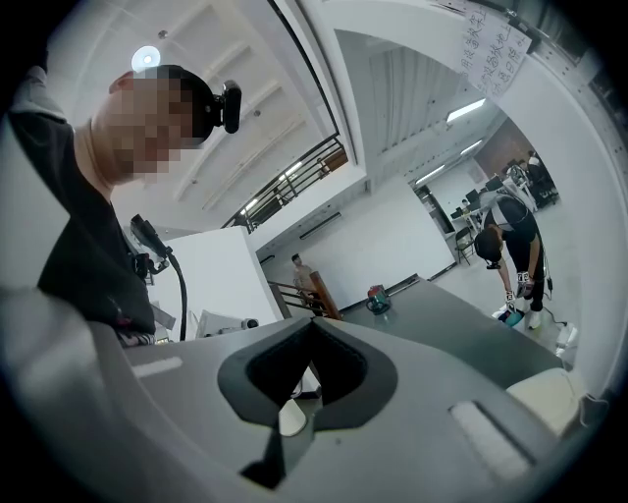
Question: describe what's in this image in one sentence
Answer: A fisheye view past a gripper's dark jaws shows a person with a head-mounted camera leaning in on the left, another person bending over on the right, and a large white-walled room with a railing behind them.

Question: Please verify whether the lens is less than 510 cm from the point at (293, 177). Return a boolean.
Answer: True

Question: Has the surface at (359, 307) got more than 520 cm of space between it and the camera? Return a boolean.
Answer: False

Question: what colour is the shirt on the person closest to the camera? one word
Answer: Black

